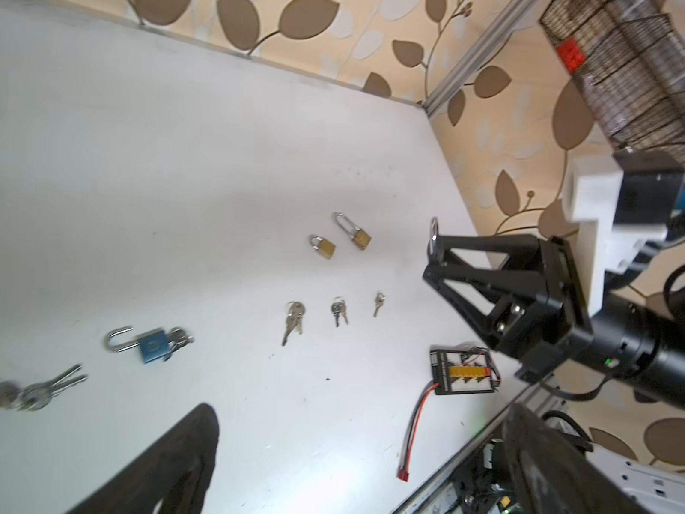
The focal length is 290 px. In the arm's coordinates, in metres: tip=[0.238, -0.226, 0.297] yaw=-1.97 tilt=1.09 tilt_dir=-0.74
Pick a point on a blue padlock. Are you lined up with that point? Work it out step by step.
Blue padlock: at (156, 345)
Where the gripper would land if lowered straight down: (209, 431)
Gap right in the picture: about -0.069 m
Gap up in the picture: about 0.071 m
Picture right, in the arm's axes = (cos(yaw), sin(yaw)) = (cos(-1.97), sin(-1.97)) = (-0.389, -0.921)
Picture up, in the arm's axes = (-sin(yaw), cos(yaw)) = (0.921, -0.389)
Move = gap right * picture right + gap up * picture up = -0.069 * (-0.389, -0.921) + 0.071 * (0.921, -0.389) = (0.092, 0.036) m
New position = tip + move = (0.238, -0.226) + (0.092, 0.036) = (0.330, -0.190) m
Length of the move = sqrt(0.092^2 + 0.036^2) = 0.099 m
Lined up (within 0.02 m)? 0.099 >= 0.02, so no
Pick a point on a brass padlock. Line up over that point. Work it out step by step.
Brass padlock: at (359, 236)
Where the gripper would land if lowered straight down: (209, 431)
Gap right in the picture: about 0.167 m
Gap up in the picture: about 0.272 m
Picture right, in the arm's axes = (cos(yaw), sin(yaw)) = (cos(-1.97), sin(-1.97)) = (-0.389, -0.921)
Picture up, in the arm's axes = (-sin(yaw), cos(yaw)) = (0.921, -0.389)
Move = gap right * picture right + gap up * picture up = 0.167 * (-0.389, -0.921) + 0.272 * (0.921, -0.389) = (0.186, -0.260) m
New position = tip + move = (0.238, -0.226) + (0.186, -0.260) = (0.424, -0.486) m
Length of the move = sqrt(0.186^2 + (-0.260)^2) = 0.320 m
Lined up to begin with (within 0.02 m)? 0.320 >= 0.02, so no
